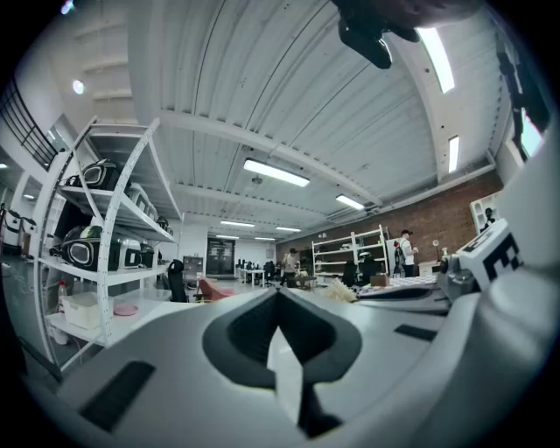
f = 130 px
- What depth does the camera see pixel [311, 207] at in m?
- about 4.50 meters
- How far from the camera would you say pixel [205, 120] is in m?
- about 1.36 meters
- Tell me the distance from the viewpoint to pixel [332, 234]. (Unit: m)
- about 5.53 meters
